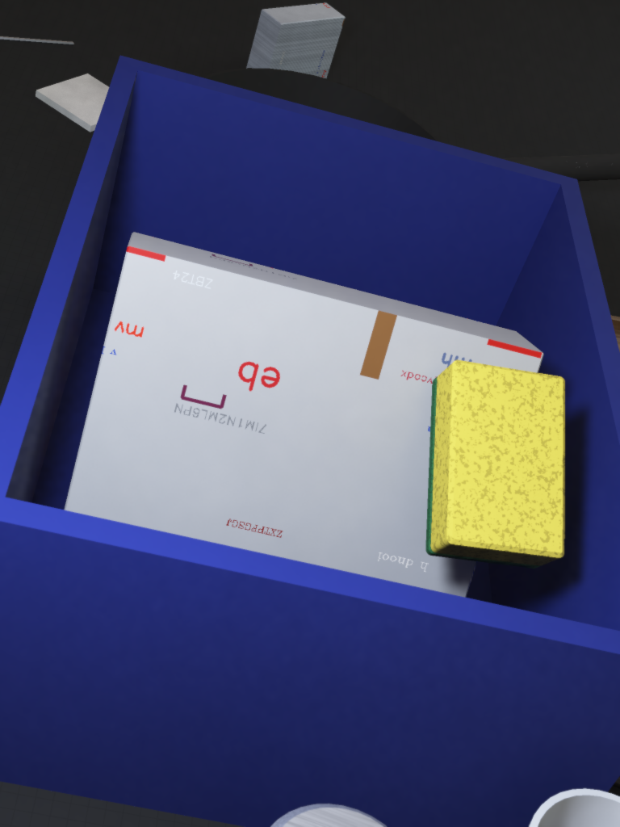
In the real scene, the tile at (x=77, y=99) and the sponge at (x=496, y=466) are separated by 614 mm, point to point.
In the real scene, the point at (x=549, y=280) and the point at (x=366, y=826) are separated by 414 mm, point to point.
In the real scene, the point at (x=293, y=387) and the box at (x=297, y=39) are separated by 622 mm, point to point.
In the real scene, the point at (x=71, y=168) and the point at (x=449, y=299) are separated by 322 mm, point to point.
In the real scene, the point at (x=569, y=671) and the point at (x=588, y=522) are separated by 131 mm, point to point.
The tile at (x=77, y=99) is at a depth of 1069 mm.
Comparing how far the sponge at (x=496, y=466) and the box at (x=297, y=39) are from the camera, the farther is the box.
Between the point at (x=71, y=168) and the point at (x=366, y=826), the object deeper in the scene is the point at (x=71, y=168).
